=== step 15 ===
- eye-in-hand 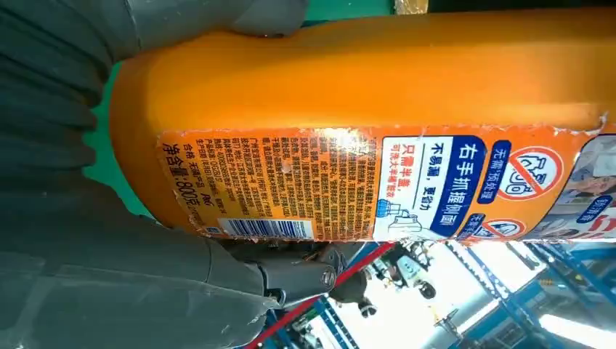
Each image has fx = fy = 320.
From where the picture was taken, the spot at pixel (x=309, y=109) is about 10.5 centimetres away.
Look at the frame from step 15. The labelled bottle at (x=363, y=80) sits 10.3 centimetres from the camera.
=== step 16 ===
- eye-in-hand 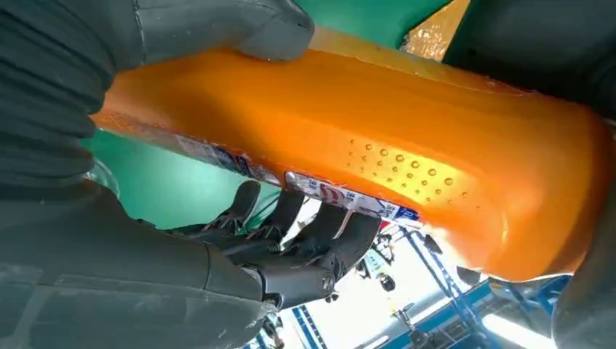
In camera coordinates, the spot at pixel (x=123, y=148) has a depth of 31.2 centimetres.
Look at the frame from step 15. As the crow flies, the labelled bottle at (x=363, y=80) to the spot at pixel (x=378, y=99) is 0.8 centimetres.
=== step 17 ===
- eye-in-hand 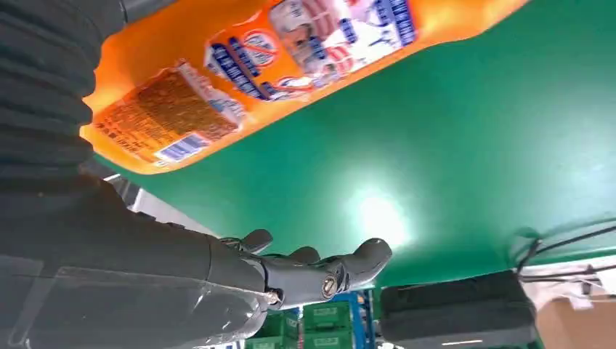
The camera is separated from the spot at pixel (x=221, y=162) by 29.2 centimetres.
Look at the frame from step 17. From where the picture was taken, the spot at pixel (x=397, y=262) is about 50.5 centimetres away.
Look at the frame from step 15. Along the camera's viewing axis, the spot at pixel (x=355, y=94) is 10.3 centimetres out.
